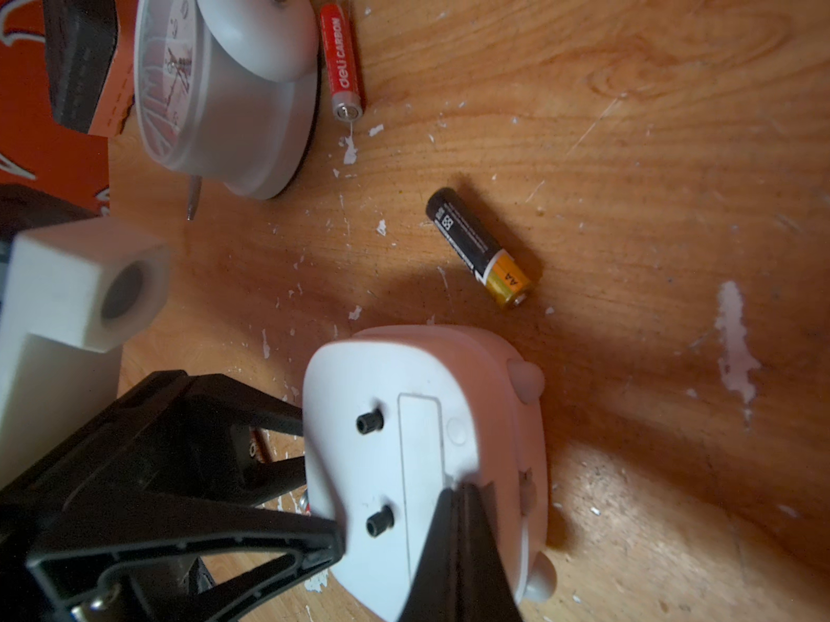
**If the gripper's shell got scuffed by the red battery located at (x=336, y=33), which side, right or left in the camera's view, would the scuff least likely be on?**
Right

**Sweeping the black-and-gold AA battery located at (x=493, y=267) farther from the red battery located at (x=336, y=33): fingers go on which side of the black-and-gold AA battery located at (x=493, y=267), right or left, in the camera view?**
Left

